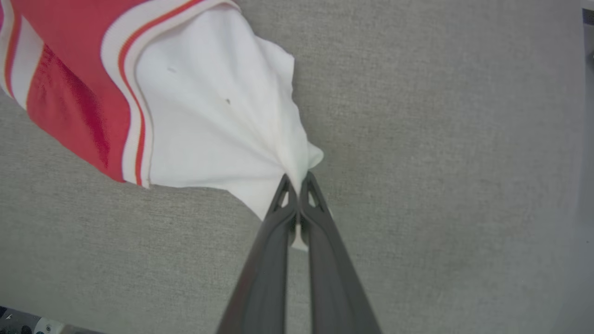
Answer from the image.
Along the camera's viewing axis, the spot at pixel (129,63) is 13.9 centimetres out.
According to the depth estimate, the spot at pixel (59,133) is 14.4 centimetres from the camera.
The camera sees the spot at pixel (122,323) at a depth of 15.5 centimetres.
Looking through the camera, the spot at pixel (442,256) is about 15.8 centimetres away.
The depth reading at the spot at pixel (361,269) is 15.6 centimetres.
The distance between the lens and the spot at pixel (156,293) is 15.3 centimetres.
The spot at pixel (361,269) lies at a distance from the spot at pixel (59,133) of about 22.5 centimetres.
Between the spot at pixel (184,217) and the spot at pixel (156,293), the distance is 5.9 centimetres.
